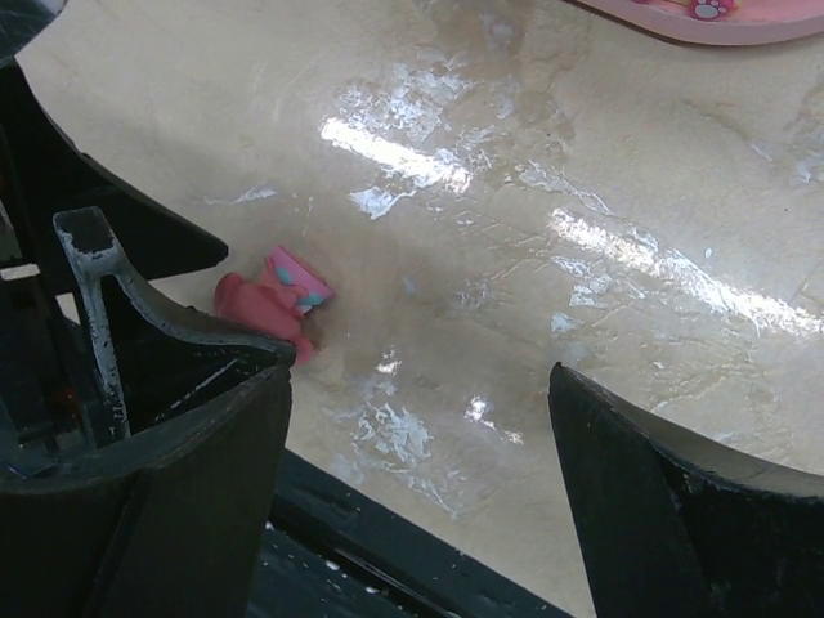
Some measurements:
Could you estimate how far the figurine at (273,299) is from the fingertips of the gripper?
0.131 m, roughly.
